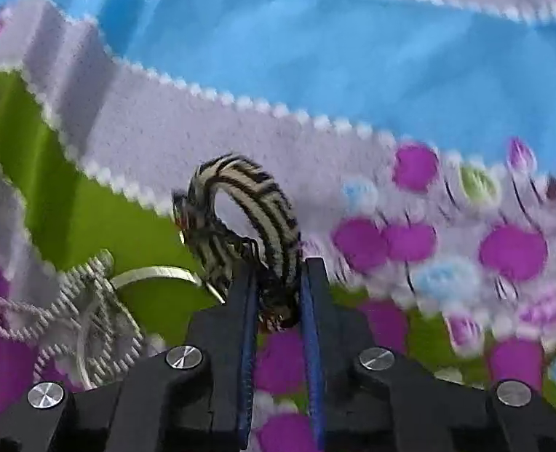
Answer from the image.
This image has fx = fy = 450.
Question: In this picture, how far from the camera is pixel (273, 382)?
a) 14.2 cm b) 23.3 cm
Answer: a

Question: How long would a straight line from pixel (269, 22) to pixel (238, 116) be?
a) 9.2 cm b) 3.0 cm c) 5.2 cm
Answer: c

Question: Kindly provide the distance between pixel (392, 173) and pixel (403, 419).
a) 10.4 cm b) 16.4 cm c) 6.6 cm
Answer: a

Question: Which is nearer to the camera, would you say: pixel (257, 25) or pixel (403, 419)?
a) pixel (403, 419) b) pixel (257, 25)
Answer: a

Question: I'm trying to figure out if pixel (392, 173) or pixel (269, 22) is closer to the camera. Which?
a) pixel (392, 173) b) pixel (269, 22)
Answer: a

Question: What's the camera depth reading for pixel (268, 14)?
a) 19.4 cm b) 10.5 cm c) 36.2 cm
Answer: a

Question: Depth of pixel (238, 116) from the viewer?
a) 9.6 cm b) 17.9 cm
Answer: b

